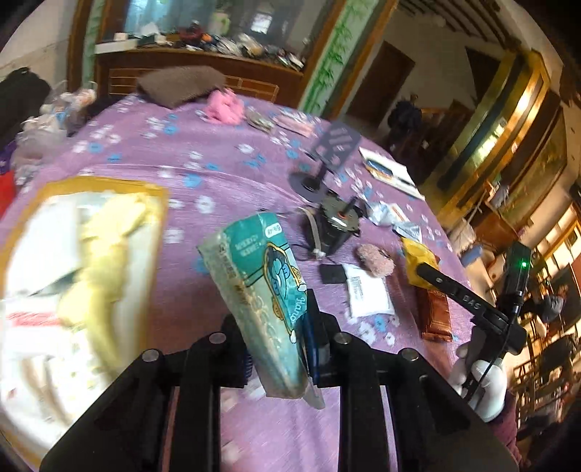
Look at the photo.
<question>Verify: pixel (368, 267) has smaller depth from the camera than pixel (383, 64).
Options: Yes | No</question>
<answer>Yes</answer>
<question>I want to know how far pixel (201, 391) is from the camera.
Options: 2.9 cm | 5.3 cm</question>
<answer>5.3 cm</answer>
<question>Is pixel (175, 77) further back in the scene than pixel (136, 329)?
Options: No | Yes</question>
<answer>Yes</answer>
<question>How far into the scene is pixel (248, 248), counting from the camera?
Options: 17.3 cm | 4.2 cm | 2.1 cm | 8.5 cm</question>
<answer>8.5 cm</answer>
<question>Please estimate how far pixel (368, 267) lies from pixel (248, 248).
Options: 24.2 cm | 48.6 cm</question>
<answer>24.2 cm</answer>
<question>Could you tell me how far apart pixel (383, 64) and pixel (136, 329) really are?
Options: 136.1 cm | 506.2 cm | 262.5 cm | 70.6 cm</question>
<answer>506.2 cm</answer>
<question>I need the actual distance from pixel (175, 77) to pixel (201, 391), not the on-screen one.
Options: 13.3 cm | 27.7 cm | 58.0 cm</question>
<answer>58.0 cm</answer>
